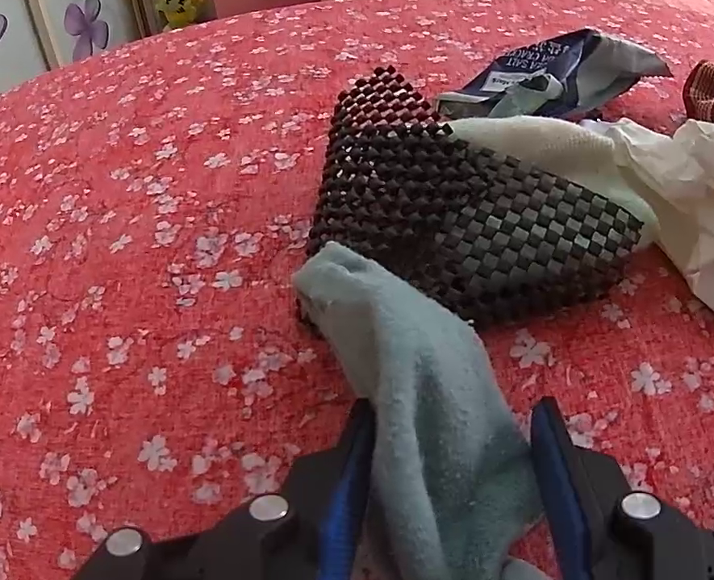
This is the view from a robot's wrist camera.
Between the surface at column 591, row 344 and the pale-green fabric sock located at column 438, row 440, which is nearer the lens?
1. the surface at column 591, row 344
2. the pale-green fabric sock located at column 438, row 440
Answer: 2
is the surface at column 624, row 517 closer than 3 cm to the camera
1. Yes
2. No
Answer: 2
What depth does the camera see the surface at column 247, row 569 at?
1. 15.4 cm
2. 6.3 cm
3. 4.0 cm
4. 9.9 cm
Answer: 2
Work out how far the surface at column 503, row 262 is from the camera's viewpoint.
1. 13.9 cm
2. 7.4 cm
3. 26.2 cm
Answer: 1
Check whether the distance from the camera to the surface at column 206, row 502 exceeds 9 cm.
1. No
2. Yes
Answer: 2
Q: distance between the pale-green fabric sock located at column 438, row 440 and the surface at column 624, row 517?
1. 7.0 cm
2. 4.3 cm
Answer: 2
